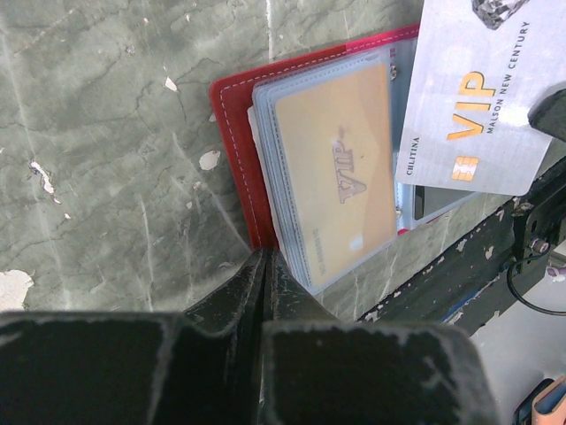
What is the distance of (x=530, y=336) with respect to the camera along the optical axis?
39.2 centimetres

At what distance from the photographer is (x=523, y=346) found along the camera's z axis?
0.40 metres

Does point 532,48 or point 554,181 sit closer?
point 532,48

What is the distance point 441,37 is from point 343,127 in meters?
0.04

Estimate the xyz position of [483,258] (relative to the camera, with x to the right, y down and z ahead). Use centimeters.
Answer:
(15.1, 3.2, 25.8)

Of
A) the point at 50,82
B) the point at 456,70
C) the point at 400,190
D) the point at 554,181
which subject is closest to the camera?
the point at 50,82

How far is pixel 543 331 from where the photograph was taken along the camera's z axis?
0.41 m

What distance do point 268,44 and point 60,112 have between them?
7.1cm

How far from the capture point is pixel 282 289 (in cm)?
9.7

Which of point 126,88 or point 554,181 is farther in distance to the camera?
point 554,181

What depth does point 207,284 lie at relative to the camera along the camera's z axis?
0.488 feet

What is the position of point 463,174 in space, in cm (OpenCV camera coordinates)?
(7.5, -1.7, 14.2)

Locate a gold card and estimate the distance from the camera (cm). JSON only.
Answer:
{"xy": [336, 168], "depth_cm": 14.0}

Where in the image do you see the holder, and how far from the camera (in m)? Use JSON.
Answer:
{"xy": [234, 142], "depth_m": 0.124}

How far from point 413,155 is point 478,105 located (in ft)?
0.10

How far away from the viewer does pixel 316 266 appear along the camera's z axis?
0.504 feet

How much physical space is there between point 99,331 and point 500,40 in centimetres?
14.0

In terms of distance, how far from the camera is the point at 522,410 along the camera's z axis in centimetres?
47.2

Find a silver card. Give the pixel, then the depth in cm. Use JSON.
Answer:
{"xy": [473, 97], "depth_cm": 12.6}

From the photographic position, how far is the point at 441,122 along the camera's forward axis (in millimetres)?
134
